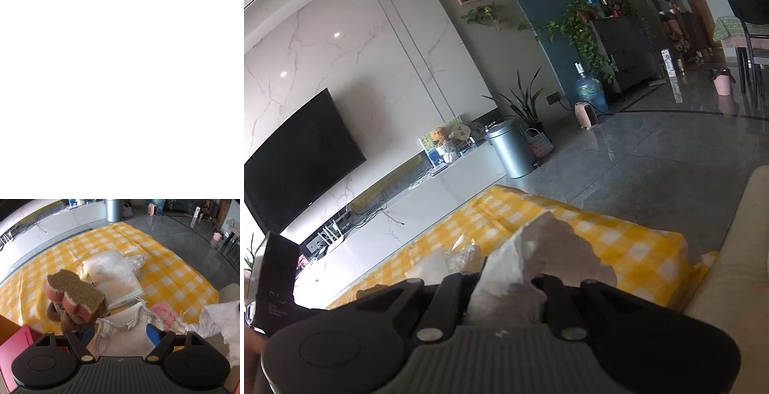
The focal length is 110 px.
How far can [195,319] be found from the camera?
0.792 ft

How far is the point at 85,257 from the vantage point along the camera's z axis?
1.071 ft

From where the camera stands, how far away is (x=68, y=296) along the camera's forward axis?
165 millimetres

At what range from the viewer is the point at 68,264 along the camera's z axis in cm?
31.3

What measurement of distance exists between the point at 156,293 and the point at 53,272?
30.8 cm

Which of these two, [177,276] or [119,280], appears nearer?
[119,280]

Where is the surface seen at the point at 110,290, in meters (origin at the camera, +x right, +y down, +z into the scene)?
(-0.020, -0.018, 0.220)

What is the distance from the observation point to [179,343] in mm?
85

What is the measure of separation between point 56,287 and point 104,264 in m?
0.122

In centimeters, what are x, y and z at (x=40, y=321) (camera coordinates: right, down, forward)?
(-20.2, 5.4, 22.4)

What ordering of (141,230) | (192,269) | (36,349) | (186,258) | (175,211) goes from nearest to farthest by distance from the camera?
1. (36,349)
2. (192,269)
3. (186,258)
4. (141,230)
5. (175,211)

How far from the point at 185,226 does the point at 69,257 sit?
216.4cm

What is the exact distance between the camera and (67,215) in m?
1.024

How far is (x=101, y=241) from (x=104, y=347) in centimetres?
36.1

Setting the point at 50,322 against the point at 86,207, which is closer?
the point at 50,322

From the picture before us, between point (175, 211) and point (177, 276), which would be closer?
point (177, 276)

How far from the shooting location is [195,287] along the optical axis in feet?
0.947

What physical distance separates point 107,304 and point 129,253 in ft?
0.674

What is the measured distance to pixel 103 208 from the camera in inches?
48.43

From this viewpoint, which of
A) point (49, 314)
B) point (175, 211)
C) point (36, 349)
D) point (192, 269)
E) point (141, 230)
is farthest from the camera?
point (175, 211)

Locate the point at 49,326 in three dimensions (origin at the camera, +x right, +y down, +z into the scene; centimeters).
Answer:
(-16.8, 6.4, 22.2)

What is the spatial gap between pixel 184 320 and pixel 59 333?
11.81 inches

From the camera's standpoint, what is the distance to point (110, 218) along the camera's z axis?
1272 millimetres
